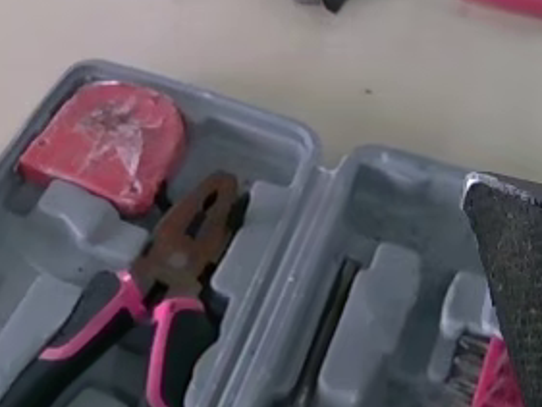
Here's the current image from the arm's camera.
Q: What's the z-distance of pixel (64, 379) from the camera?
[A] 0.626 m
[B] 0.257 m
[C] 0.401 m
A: [B]
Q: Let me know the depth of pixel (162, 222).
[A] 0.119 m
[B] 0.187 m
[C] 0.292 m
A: [C]
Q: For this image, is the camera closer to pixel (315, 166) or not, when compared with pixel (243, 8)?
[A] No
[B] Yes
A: [B]
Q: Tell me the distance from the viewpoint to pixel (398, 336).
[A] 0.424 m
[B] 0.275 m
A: [B]
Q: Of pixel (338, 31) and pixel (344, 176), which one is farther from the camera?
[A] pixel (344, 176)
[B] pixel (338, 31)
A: [B]
